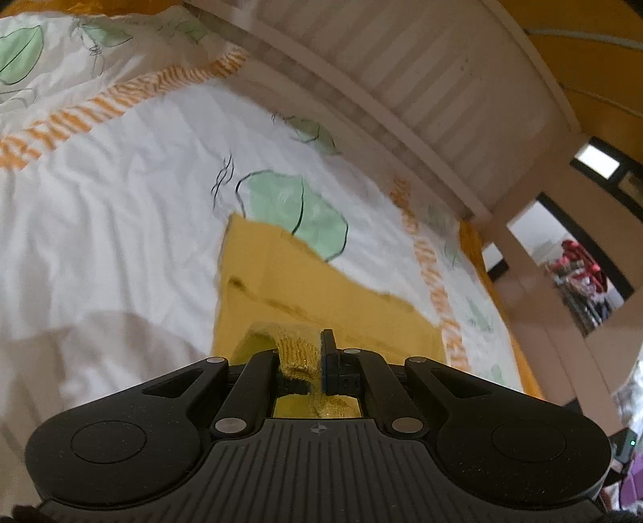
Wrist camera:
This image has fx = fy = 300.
In the comparison between the spot at 110,129 and the spot at 437,71, the closer to the camera is the spot at 110,129.
Looking at the spot at 497,252 and the spot at 115,209, what sits nearer the lens is the spot at 115,209.
Along the camera's viewing axis, the spot at 78,251 is 8in out.
The distance from the camera to the spot at 442,215 is 47in.
In camera coordinates, the spot at 521,109 has a depth of 39in.
